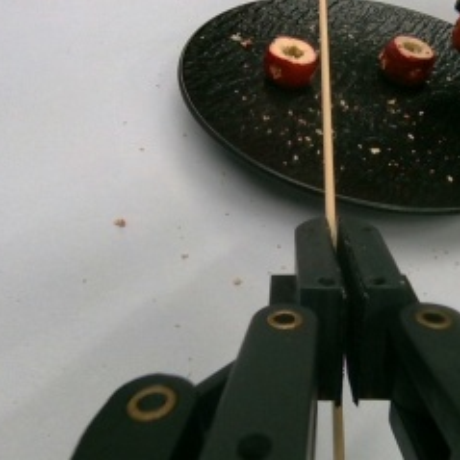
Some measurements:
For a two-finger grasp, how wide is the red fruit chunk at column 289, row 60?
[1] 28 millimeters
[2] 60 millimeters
[1]
